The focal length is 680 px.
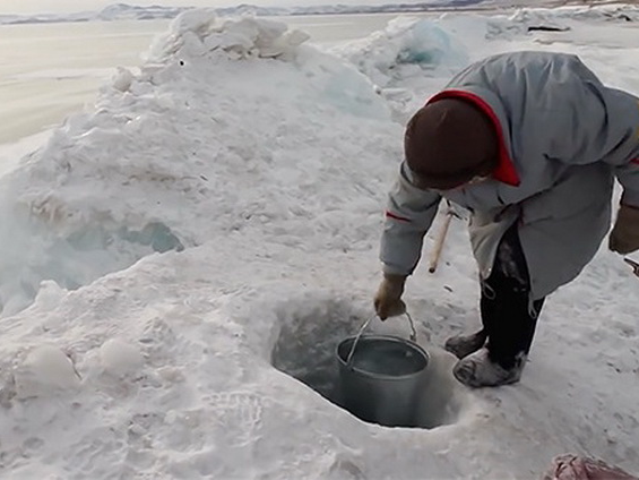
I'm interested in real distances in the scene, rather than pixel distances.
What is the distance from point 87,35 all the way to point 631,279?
33.0m

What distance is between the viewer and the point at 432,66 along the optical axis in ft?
42.4

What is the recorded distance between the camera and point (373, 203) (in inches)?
155

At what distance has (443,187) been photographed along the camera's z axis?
1.67m

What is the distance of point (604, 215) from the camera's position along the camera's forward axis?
1992 millimetres

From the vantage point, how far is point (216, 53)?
5.44m

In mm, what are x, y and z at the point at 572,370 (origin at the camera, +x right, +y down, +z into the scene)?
(883, 456, 2414)

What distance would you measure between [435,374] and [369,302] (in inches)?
17.1

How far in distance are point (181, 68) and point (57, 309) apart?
3.13m

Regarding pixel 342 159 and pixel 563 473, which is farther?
pixel 342 159

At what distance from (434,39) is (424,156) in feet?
40.6

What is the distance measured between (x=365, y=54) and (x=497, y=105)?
34.8ft

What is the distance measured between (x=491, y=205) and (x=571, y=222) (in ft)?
0.77

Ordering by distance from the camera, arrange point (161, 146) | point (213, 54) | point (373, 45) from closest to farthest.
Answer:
point (161, 146) < point (213, 54) < point (373, 45)

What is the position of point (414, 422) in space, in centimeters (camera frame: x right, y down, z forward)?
(33, 64, 239)

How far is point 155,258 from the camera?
9.24 feet

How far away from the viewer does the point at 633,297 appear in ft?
10.2

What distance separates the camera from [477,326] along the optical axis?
268 cm

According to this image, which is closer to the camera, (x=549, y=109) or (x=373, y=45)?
(x=549, y=109)

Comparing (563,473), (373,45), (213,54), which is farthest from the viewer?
(373,45)

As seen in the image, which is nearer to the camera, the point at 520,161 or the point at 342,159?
the point at 520,161

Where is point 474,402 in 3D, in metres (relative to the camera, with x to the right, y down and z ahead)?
(0.48, 0.50, 2.12)

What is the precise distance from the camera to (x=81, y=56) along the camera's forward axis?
19072 millimetres
